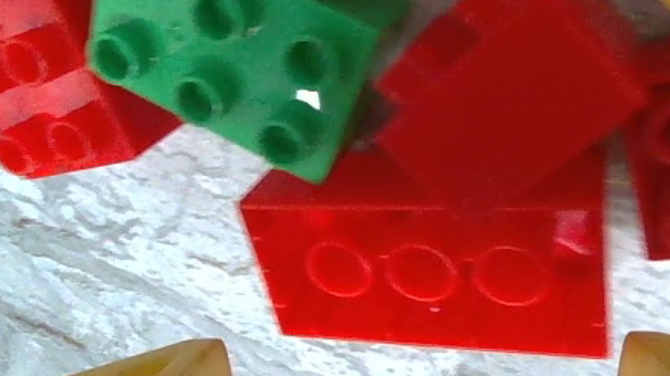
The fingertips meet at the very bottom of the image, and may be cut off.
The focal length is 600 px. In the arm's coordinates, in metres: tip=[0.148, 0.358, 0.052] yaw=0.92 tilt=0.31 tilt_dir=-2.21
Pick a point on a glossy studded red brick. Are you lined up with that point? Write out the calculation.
Glossy studded red brick: pixel (520, 77)
Where the gripper would land: (453, 298)
Gap right in the image ≈ 0.012 m
Gap up in the image ≈ 0.047 m
Image right, in the arm's axes = (cos(yaw), sin(yaw)) = (cos(0.92), sin(0.92)) = (0.606, 0.796)
Image up, in the arm's axes = (-sin(yaw), cos(yaw)) = (-0.796, 0.606)
Move = gap right * image right + gap up * image up = 0.012 * (0.606, 0.796) + 0.047 * (-0.796, 0.606) = (-0.030, 0.038) m
New position = tip + move = (0.148, 0.358) + (-0.030, 0.038) = (0.118, 0.396) m
Length of the move = sqrt((-0.030)^2 + 0.038^2) = 0.048 m
Lined up (within 0.02 m)? 0.048 >= 0.02, so no
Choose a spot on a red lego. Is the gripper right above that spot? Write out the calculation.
Red lego: pixel (364, 260)
Where the gripper would land: (453, 298)
Gap right in the image ≈ -0.016 m
Gap up in the image ≈ 0.006 m
Image right, in the arm's axes = (cos(yaw), sin(yaw)) = (cos(0.92), sin(0.92)) = (0.606, 0.796)
Image up, in the arm's axes = (-sin(yaw), cos(yaw)) = (-0.796, 0.606)
Move = gap right * image right + gap up * image up = -0.016 * (0.606, 0.796) + 0.006 * (-0.796, 0.606) = (-0.014, -0.009) m
New position = tip + move = (0.148, 0.358) + (-0.014, -0.009) = (0.134, 0.349) m
Length of the move = sqrt((-0.014)^2 + (-0.009)^2) = 0.017 m
Lined up (within 0.02 m)? 0.017 < 0.02, so yes
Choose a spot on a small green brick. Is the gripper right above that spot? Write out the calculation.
Small green brick: pixel (208, 28)
Where the gripper would land: (453, 298)
Gap right in the image ≈ -0.038 m
Gap up in the image ≈ 0.049 m
Image right, in the arm's axes = (cos(yaw), sin(yaw)) = (cos(0.92), sin(0.92)) = (0.606, 0.796)
Image up, in the arm's axes = (-sin(yaw), cos(yaw)) = (-0.796, 0.606)
Move = gap right * image right + gap up * image up = -0.038 * (0.606, 0.796) + 0.049 * (-0.796, 0.606) = (-0.062, -0.001) m
New position = tip + move = (0.148, 0.358) + (-0.062, -0.001) = (0.086, 0.357) m
Length of the move = sqrt((-0.062)^2 + (-0.001)^2) = 0.062 m
Lined up (within 0.02 m)? 0.062 >= 0.02, so no
